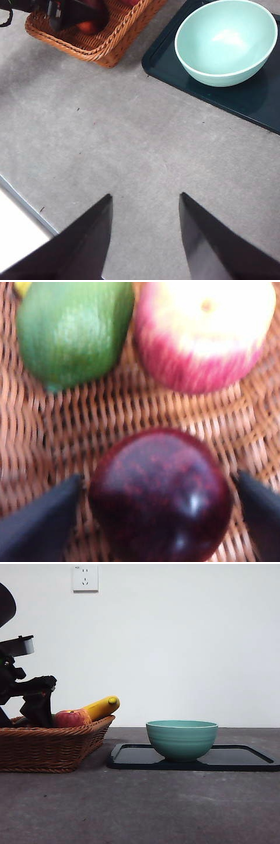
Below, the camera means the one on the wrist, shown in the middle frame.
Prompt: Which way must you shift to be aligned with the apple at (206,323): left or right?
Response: Right

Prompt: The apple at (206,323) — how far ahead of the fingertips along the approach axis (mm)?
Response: About 28 millimeters

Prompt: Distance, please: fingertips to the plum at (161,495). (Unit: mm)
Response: About 20 millimeters

